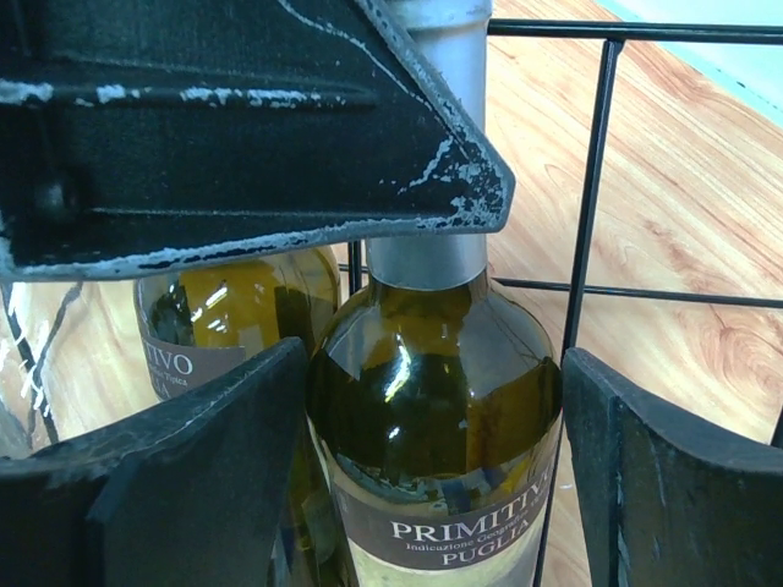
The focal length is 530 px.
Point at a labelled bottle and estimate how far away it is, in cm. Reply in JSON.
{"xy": [437, 404], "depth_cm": 12.1}
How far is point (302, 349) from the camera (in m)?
0.14
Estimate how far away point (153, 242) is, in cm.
7.4
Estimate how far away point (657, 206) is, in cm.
36.8
